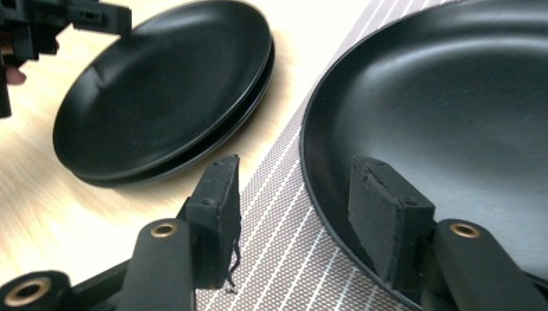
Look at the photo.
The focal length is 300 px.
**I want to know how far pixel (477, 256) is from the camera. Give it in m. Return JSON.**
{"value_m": 0.061}

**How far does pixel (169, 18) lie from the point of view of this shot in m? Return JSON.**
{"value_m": 0.321}

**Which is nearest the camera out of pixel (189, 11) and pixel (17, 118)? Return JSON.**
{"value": "pixel (189, 11)"}

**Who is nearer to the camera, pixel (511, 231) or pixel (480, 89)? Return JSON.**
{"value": "pixel (511, 231)"}

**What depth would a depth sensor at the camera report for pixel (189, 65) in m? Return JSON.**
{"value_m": 0.296}

